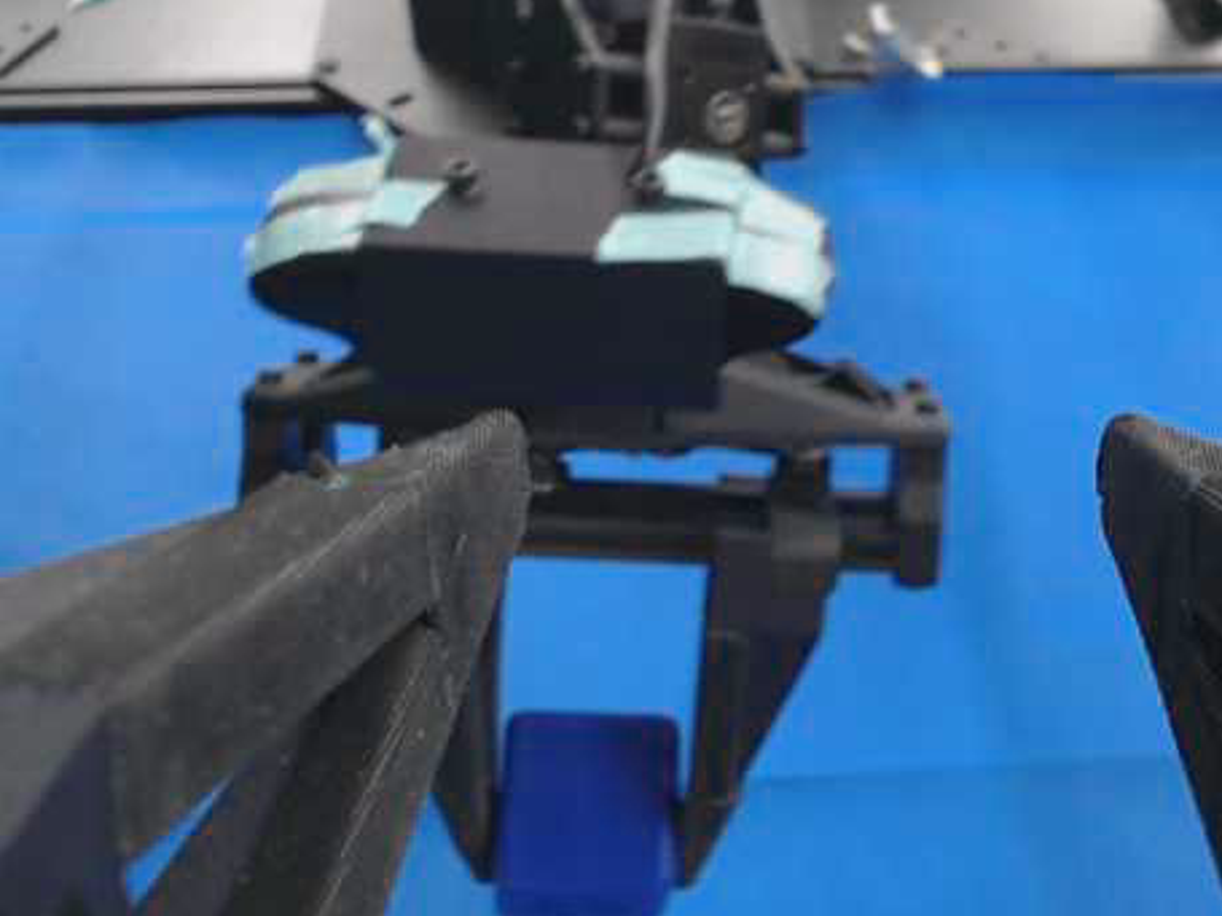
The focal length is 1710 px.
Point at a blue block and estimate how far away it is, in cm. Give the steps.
Location: (589, 780)
Endpoints: (501, 817), (671, 821)
Size in pixels = √((671 − 501)² + (821 − 817)²) = 170 px
Physical size ≈ 3.5 cm
Distance from the camera = focal length × physical size / size in pixels = 1710 × 3.5 / 170 = 35.2 cm
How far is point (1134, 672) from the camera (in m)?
0.521
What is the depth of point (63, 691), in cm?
9.3
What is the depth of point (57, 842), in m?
0.090
